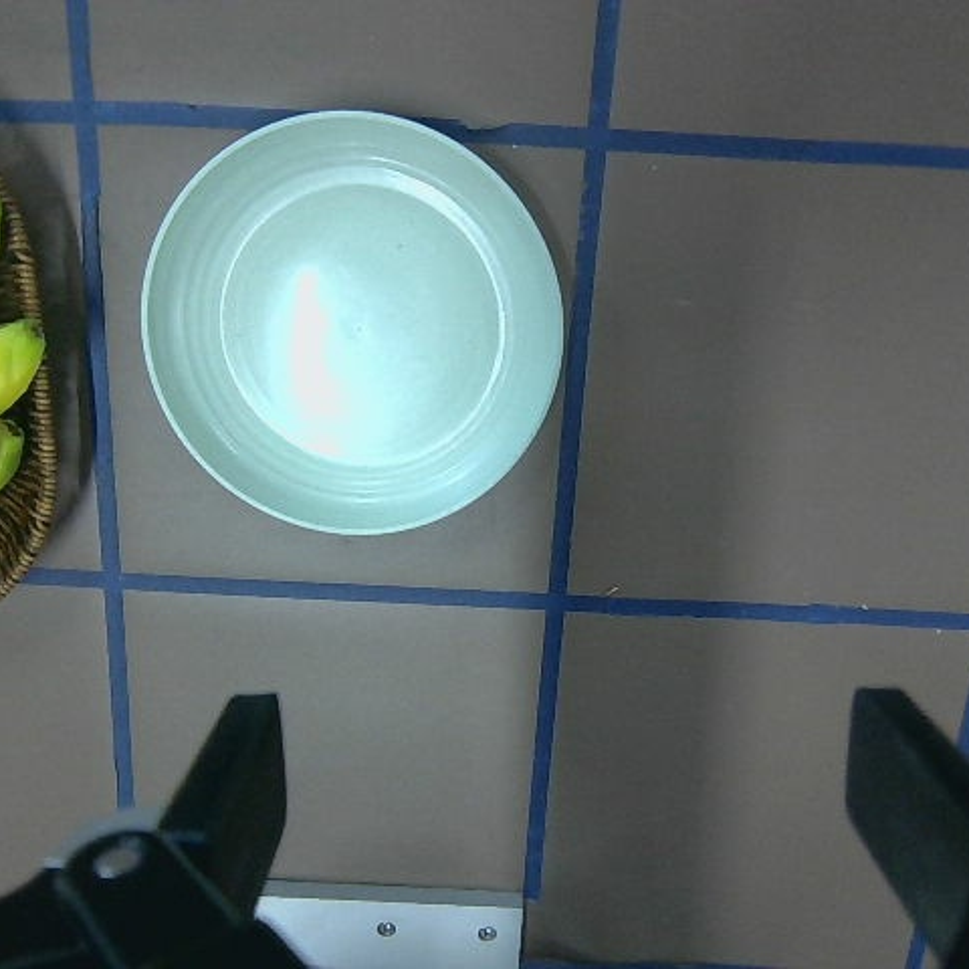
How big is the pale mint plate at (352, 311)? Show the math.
Real size: about 19.7 cm
Edge pixels: (352, 112), (352, 533)
Size in the image = 533 - 112 = 421 px
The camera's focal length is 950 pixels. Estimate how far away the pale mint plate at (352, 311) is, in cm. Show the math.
Distance from the camera = focal length * real size / size in the image = 950 * 19.7 / 421 = 44.5 cm
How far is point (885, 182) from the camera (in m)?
0.45
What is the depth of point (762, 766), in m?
0.54
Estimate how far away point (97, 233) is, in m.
0.46
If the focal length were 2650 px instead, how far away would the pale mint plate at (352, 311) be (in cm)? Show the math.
Distance from the camera = focal length * real size / size in the image = 2650 * 19.7 / 421 = 124.0 cm
